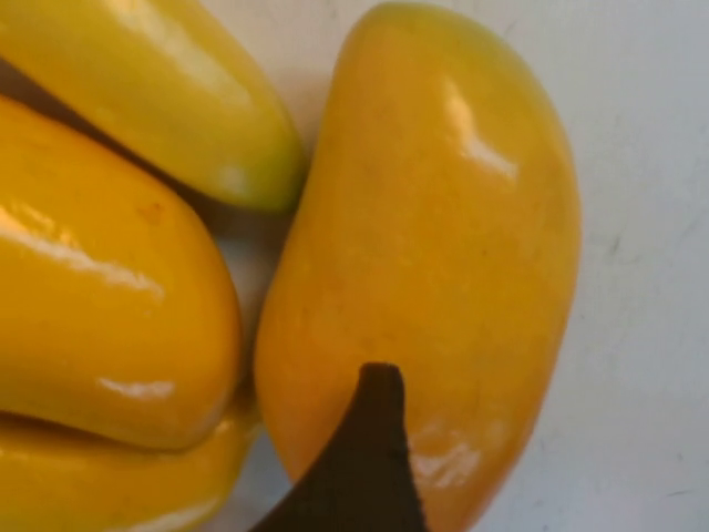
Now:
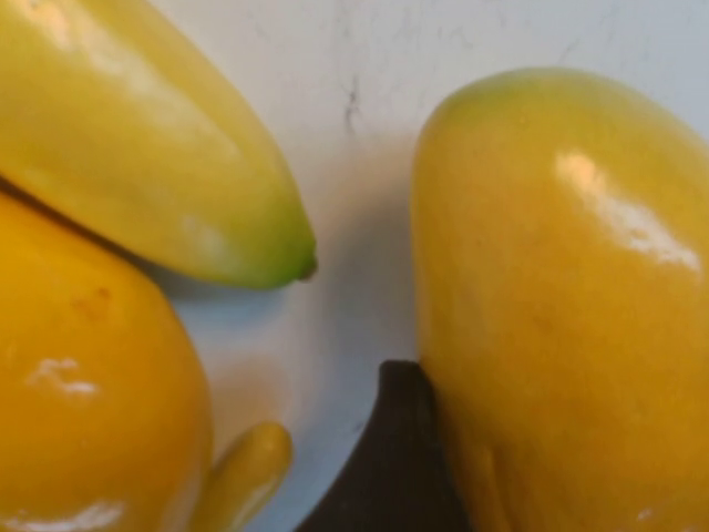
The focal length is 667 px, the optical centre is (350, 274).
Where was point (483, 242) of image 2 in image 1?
[434, 154]
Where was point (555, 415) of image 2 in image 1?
[484, 277]
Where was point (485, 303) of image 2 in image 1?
[436, 200]
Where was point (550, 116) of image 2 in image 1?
[480, 62]
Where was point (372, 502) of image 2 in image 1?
on the gripper
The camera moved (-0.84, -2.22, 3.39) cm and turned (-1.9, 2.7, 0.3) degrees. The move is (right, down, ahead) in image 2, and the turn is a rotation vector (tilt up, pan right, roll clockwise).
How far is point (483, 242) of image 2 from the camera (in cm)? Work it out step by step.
In image 1: (434, 154)
Lens distortion: small
With the camera's turn undone = (434, 154) rotated by (1.9, -2.7, -0.3) degrees = (402, 131)
Shift in y = 131 − 242 = -111 px
Pixels from centre = 131 − 274 = -143 px
Depth = (focal length × move down − pixels from centre × move ahead) ÷ shift = (667 × (-2.22) − (-143) × 3.39) ÷ (-111) = (-1480.74 − (-484.77)) ÷ (-111) = -995.97 ÷ (-111) = 9.0 cm
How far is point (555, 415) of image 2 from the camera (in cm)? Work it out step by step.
In image 1: (484, 277)
Lens distortion: small
With the camera's turn undone = (484, 277) rotated by (1.9, -2.7, -0.3) degrees = (452, 254)
Shift in y = 254 − 415 = -161 px
Pixels from centre = 254 − 274 = -20 px
Depth = (focal length × move down − pixels from centre × move ahead) ÷ shift = (667 × (-2.22) − (-20) × 3.39) ÷ (-161) = (-1480.74 − (-67.8)) ÷ (-161) = -1412.94 ÷ (-161) = 8.8 cm
